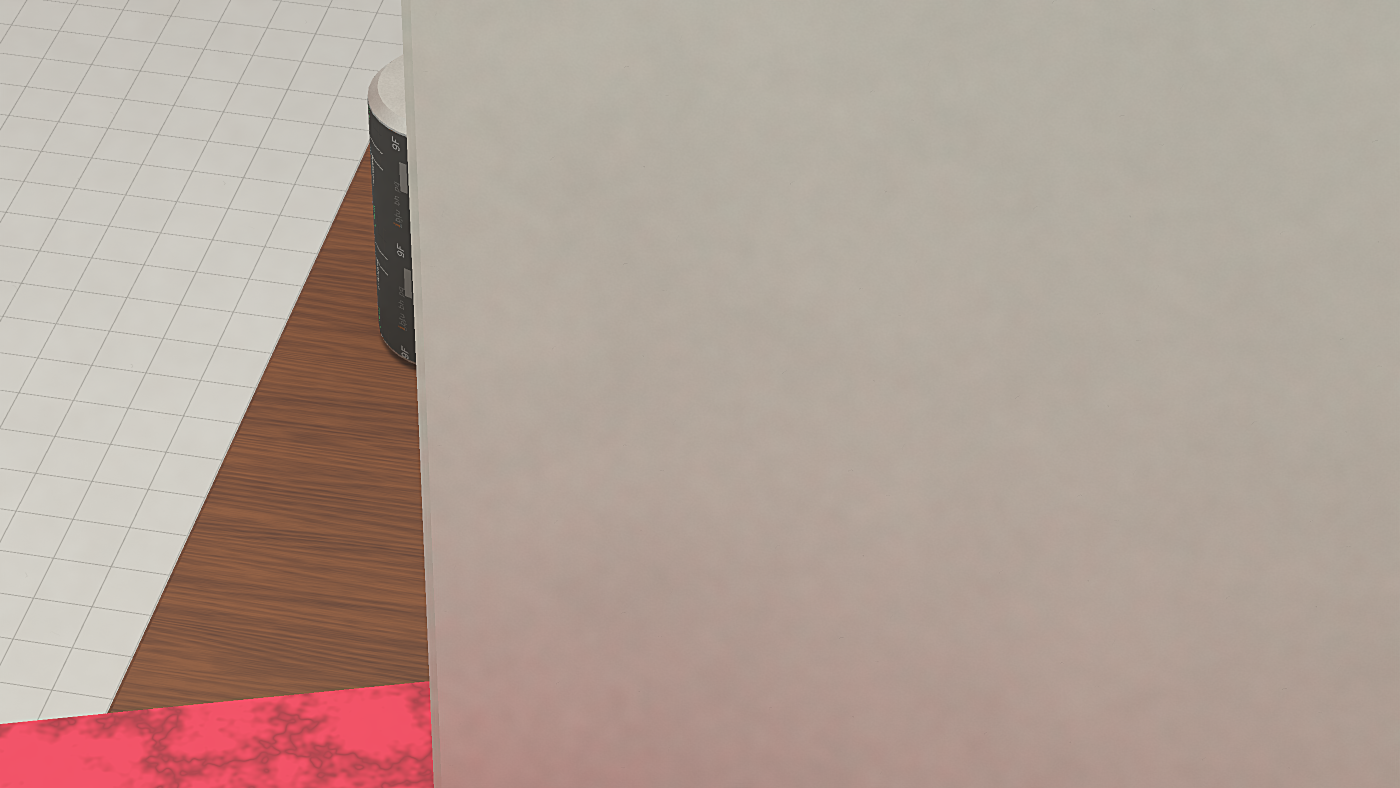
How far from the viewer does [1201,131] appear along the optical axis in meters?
1.023

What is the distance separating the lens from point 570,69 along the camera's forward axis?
3.417 ft

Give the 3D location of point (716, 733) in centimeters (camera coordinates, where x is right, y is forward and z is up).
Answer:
(0.5, 120.1, -11.2)

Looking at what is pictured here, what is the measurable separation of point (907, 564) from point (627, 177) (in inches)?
6.52

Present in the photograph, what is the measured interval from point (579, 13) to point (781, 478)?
0.176 m

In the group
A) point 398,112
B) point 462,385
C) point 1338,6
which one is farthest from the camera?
point 398,112

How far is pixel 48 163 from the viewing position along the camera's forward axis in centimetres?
265.6

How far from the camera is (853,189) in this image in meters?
1.053

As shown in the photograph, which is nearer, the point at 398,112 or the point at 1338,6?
the point at 1338,6

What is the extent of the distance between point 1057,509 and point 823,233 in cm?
12.3

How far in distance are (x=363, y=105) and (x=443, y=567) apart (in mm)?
1581

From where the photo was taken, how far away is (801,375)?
110.0 centimetres

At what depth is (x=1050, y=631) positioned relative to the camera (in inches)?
45.28

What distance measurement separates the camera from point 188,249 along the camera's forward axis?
257.8cm

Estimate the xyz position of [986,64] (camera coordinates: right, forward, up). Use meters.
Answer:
(0.081, 1.019, 0.093)

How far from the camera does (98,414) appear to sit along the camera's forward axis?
2.435 m

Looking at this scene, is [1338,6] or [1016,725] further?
[1016,725]

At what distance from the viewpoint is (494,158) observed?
1.066m

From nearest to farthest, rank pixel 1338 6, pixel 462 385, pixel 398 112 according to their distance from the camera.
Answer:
pixel 1338 6 → pixel 462 385 → pixel 398 112

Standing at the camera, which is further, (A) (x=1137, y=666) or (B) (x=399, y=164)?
(B) (x=399, y=164)

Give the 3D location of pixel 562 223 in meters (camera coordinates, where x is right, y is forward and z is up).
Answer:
(-0.041, 1.077, 0.051)

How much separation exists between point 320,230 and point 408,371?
1.138 meters

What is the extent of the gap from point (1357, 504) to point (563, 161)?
263 millimetres
